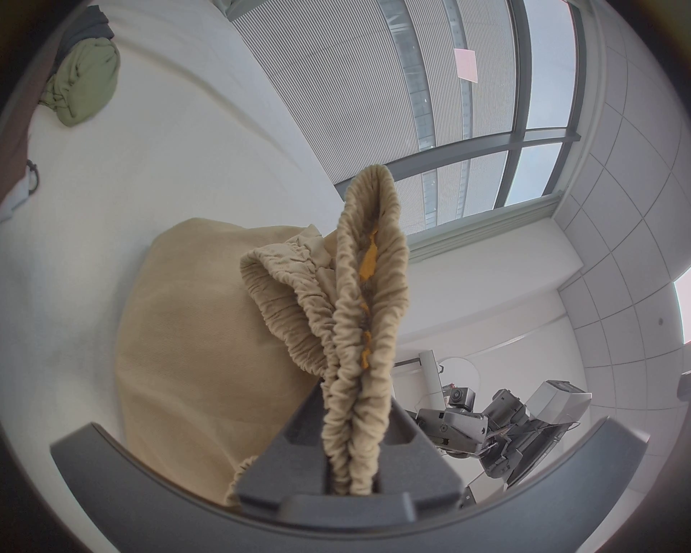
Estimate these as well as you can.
which one is more distant pixel (269, 138) or pixel (442, 364)
Answer: Pixel (442, 364), it's more distant.
which one is more distant pixel (456, 232) or pixel (488, 338)
Answer: Pixel (488, 338), it's more distant.
From the camera, how far is pixel (464, 338)?
Answer: Looks like 2.14 m.
I'd like the distance from the camera to pixel (419, 404).
Answer: 2.06 m from the camera.
Depth to pixel (421, 293), please.
Answer: Somewhere near 1.95 m.
